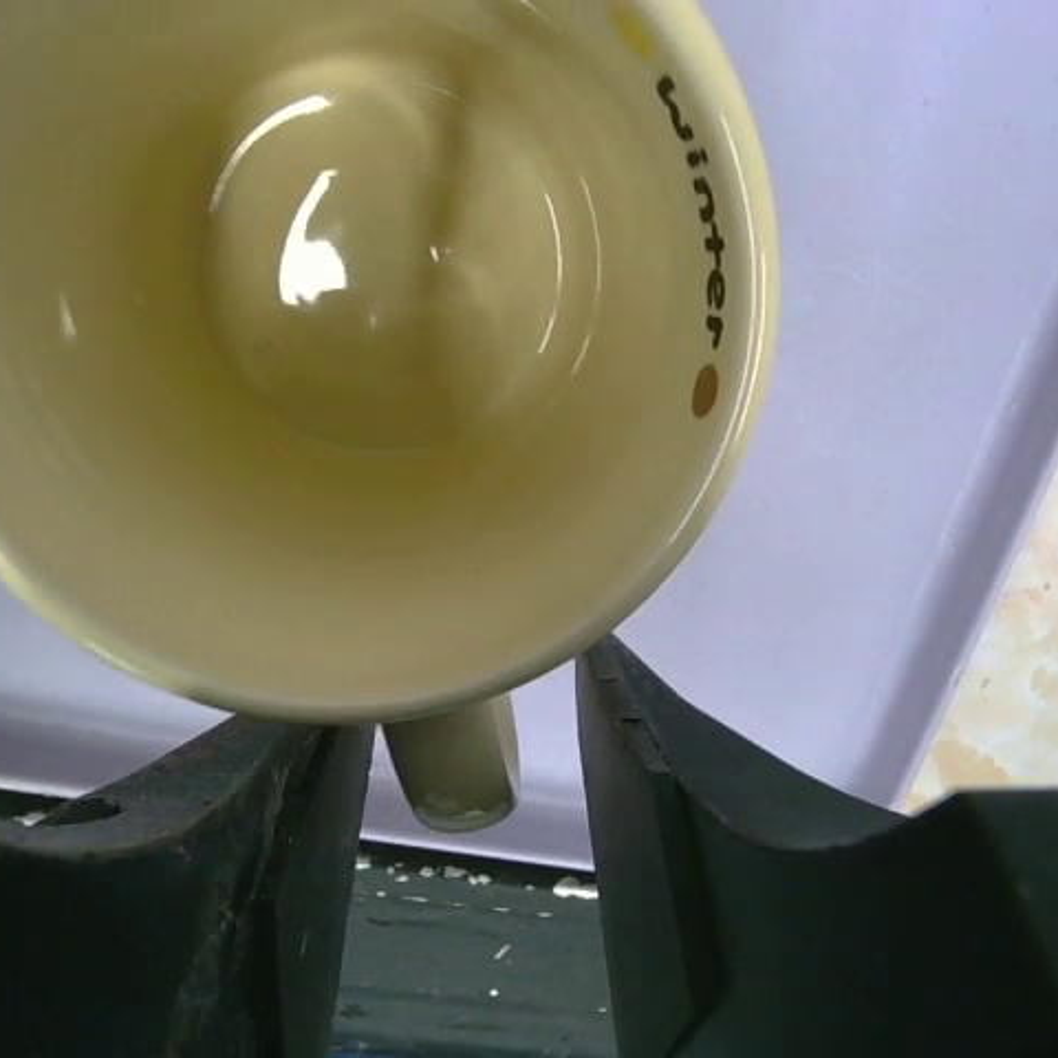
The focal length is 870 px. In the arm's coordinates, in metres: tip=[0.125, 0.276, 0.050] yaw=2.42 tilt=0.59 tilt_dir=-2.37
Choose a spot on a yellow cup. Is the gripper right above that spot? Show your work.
Yellow cup: pixel (320, 340)
Where the gripper would land: (478, 653)
Offset right in the picture ≈ -0.027 m
Offset up in the picture ≈ 0.051 m
Picture right, in the arm's axes = (cos(yaw), sin(yaw)) = (cos(2.42), sin(2.42)) = (-0.751, 0.661)
Picture up, in the arm's axes = (-sin(yaw), cos(yaw)) = (-0.661, -0.751)
Move = offset right × picture right + offset up × picture up = -0.027 × (-0.751, 0.661) + 0.051 × (-0.661, -0.751) = (-0.013, -0.056) m
Goal = tip + move = (0.125, 0.276) + (-0.013, -0.056) = (0.112, 0.220) m
Length of the move = √((-0.013)² + (-0.056)²) = 0.057 m
Lined up (within 0.02 m)? 0.057 ≥ 0.02, so no
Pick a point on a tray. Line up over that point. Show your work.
Tray: pixel (981, 159)
Where the gripper would land: (478, 653)
Offset right in the picture ≈ 0.099 m
Offset up in the picture ≈ 0.086 m
Picture right, in the arm's axes = (cos(yaw), sin(yaw)) = (cos(2.42), sin(2.42)) = (-0.751, 0.661)
Picture up, in the arm's axes = (-sin(yaw), cos(yaw)) = (-0.661, -0.751)
Move = offset right × picture right + offset up × picture up = 0.099 × (-0.751, 0.661) + 0.086 × (-0.661, -0.751) = (-0.131, 0.001) m
Goal = tip + move = (0.125, 0.276) + (-0.131, 0.001) = (-0.006, 0.277) m
Length of the move = √((-0.131)² + 0.001²) = 0.131 m
Already lined up (within 0.02 m)? 0.131 ≥ 0.02, so no
